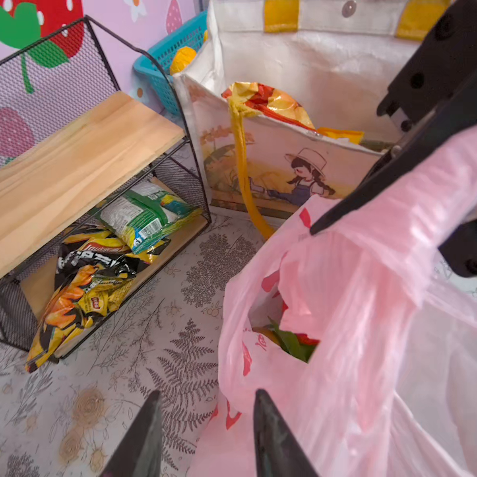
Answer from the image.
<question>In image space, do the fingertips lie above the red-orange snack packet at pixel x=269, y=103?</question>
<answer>No.</answer>
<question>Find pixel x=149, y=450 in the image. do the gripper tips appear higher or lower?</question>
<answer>Higher.</answer>
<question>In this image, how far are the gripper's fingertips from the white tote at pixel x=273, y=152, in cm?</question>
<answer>26.6 cm.</answer>
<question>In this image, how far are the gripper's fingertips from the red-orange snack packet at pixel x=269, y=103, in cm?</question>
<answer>32.6 cm.</answer>
